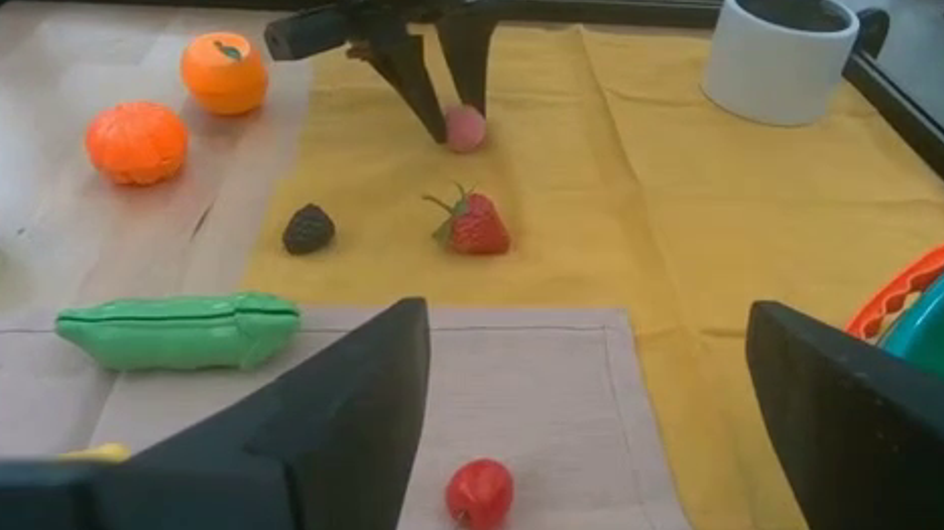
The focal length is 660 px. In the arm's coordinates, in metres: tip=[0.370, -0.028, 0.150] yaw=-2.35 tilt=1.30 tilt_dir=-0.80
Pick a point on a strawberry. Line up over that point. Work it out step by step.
Strawberry: pixel (473, 224)
Where the gripper would land: below the image
Gap right in the image ≈ -0.022 m
Gap up in the image ≈ 0.204 m
Image right, in the arm's axes = (cos(yaw), sin(yaw)) = (cos(-2.35), sin(-2.35)) = (-0.703, -0.711)
Image up, in the arm's axes = (-sin(yaw), cos(yaw)) = (0.711, -0.703)
Move = gap right × image right + gap up × image up = -0.022 × (-0.703, -0.711) + 0.204 × (0.711, -0.703) = (0.161, -0.128) m
Target = tip + move = (0.370, -0.028) + (0.161, -0.128) = (0.531, -0.156) m
Length of the move = √(0.161² + (-0.128)²) = 0.206 m
Lined up to begin with (within 0.02 m)? 0.206 ≥ 0.02, so no
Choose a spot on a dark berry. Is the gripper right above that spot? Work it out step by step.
Dark berry: pixel (307, 228)
Where the gripper would land: below the image
Gap right in the image ≈ -0.108 m
Gap up in the image ≈ 0.201 m
Image right, in the arm's axes = (cos(yaw), sin(yaw)) = (cos(-2.35), sin(-2.35)) = (-0.703, -0.711)
Image up, in the arm's axes = (-sin(yaw), cos(yaw)) = (0.711, -0.703)
Move = gap right × image right + gap up × image up = -0.108 × (-0.703, -0.711) + 0.201 × (0.711, -0.703) = (0.219, -0.065) m
Target = tip + move = (0.370, -0.028) + (0.219, -0.065) = (0.589, -0.093) m
Length of the move = √(0.219² + (-0.065)²) = 0.228 m
Lined up (within 0.02 m)? 0.228 ≥ 0.02, so no
